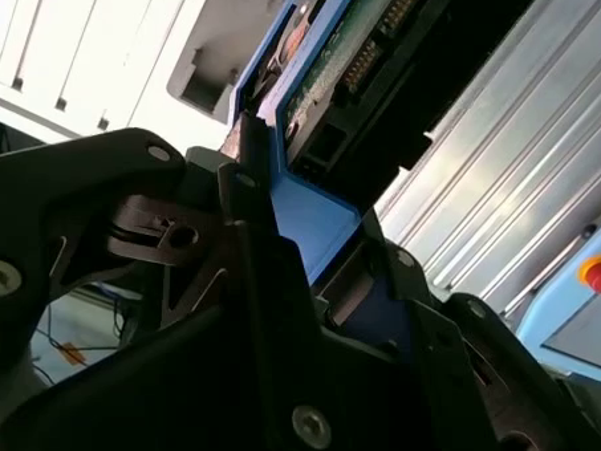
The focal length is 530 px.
Of pixel (471, 422) and pixel (211, 169), the one sitting further away is pixel (211, 169).
Seen from the camera, pixel (311, 162) lies at a depth of 134 millimetres.
Given pixel (147, 244) and pixel (88, 92), the farther one from the lens is pixel (88, 92).
The distance between the lens and pixel (376, 122) is 128 millimetres.
Pixel (147, 244) and pixel (311, 162) sit about 49 millimetres from each other.
From where the picture was taken, pixel (498, 409) is about 109 millimetres away.
